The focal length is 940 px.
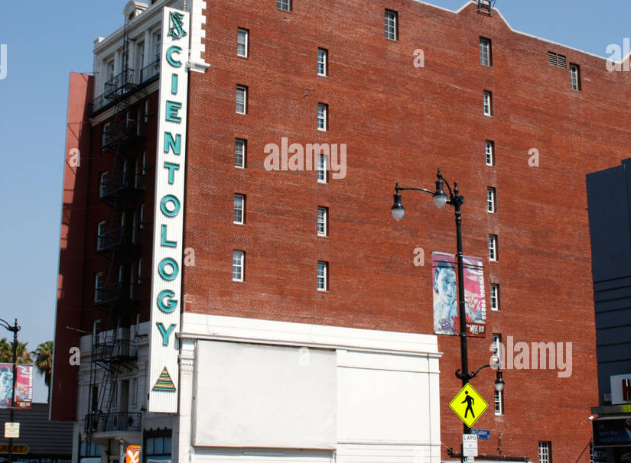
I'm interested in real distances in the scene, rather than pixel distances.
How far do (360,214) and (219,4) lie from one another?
47.8 feet

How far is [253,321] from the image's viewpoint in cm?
5073

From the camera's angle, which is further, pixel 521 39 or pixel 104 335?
pixel 521 39

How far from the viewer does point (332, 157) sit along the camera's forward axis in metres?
55.3

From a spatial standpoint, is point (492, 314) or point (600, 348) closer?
point (600, 348)

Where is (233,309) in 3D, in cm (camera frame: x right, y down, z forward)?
(-437, 417, 5032)

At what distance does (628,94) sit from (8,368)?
48.0 metres

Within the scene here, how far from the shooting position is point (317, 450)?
167 feet

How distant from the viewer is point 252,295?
51.1 m

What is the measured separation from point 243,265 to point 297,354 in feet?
18.6

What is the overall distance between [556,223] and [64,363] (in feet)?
109

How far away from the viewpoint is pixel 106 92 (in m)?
58.5

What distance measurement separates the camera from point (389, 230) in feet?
185

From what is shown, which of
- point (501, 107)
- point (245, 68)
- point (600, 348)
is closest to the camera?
point (600, 348)

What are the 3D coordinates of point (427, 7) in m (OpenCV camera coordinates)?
(7.33, -14.65, 60.89)

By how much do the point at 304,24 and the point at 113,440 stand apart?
86.8ft

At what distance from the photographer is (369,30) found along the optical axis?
58088mm

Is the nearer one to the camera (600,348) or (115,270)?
(600,348)

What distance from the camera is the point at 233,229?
51.0 metres

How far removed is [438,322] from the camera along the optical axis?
135 ft

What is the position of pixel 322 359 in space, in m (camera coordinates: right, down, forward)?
(0.37, 7.03, 51.99)

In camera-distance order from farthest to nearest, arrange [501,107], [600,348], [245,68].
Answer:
[501,107]
[245,68]
[600,348]

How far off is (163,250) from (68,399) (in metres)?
13.6
